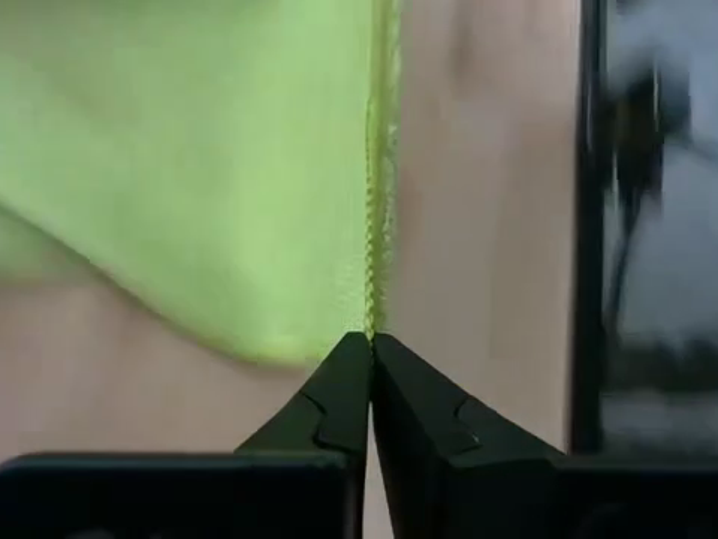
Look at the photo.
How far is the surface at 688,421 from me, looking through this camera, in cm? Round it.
~27 centimeters

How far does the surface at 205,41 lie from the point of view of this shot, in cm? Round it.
~23 centimeters

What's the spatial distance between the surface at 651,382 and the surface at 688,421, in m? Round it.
~0.03 meters

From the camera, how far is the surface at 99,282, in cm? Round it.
~19 centimeters

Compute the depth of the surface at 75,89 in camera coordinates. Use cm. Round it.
~20 centimeters

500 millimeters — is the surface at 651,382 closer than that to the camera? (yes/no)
yes

